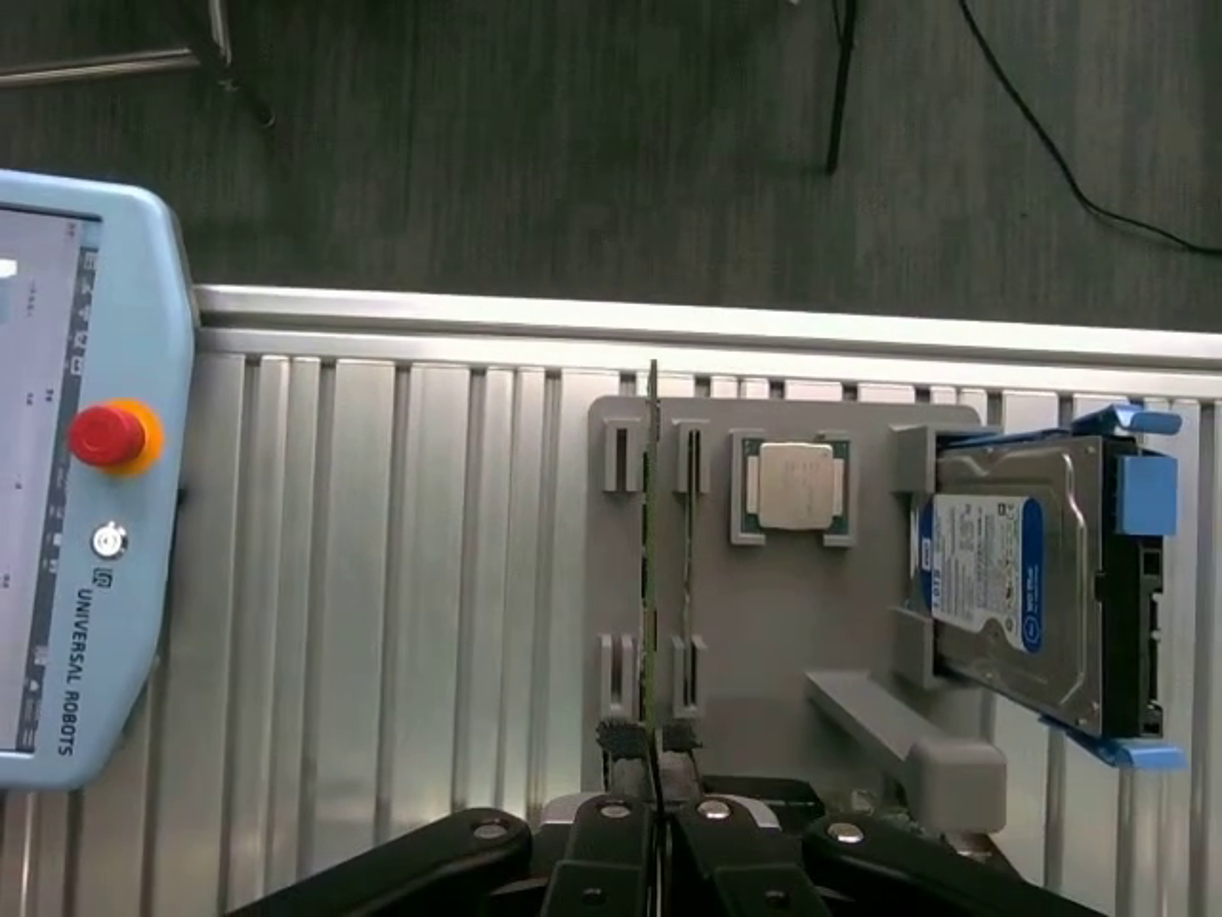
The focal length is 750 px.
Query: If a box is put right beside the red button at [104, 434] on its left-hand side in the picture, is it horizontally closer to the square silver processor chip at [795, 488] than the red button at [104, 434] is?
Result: no
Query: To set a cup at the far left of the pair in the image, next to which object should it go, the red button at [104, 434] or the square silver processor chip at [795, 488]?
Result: the red button
